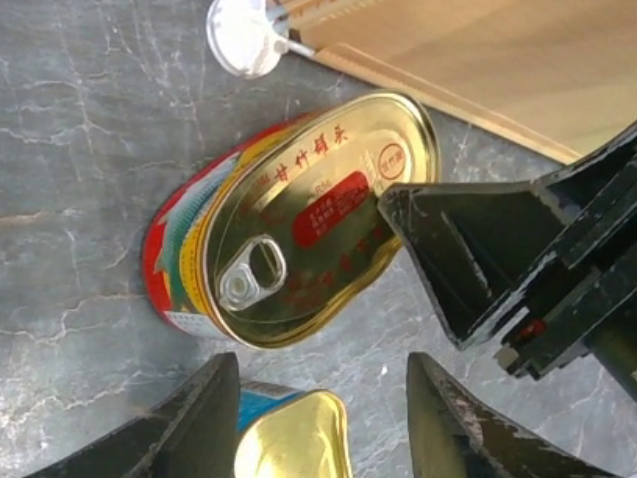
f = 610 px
The spot at (509,214) has a depth from the camera of 21.6 centimeters.
Between the spot at (91,175) and the spot at (612,66), the one that lies farther from the camera is the spot at (612,66).
Of the spot at (208,428) and the spot at (174,472), the one in front from the camera's view is the spot at (174,472).
Relative to the camera, the spot at (408,333) sits at a depth of 34.7 centimeters.
The spot at (364,36) lies at roughly 25.8 centimeters from the camera.
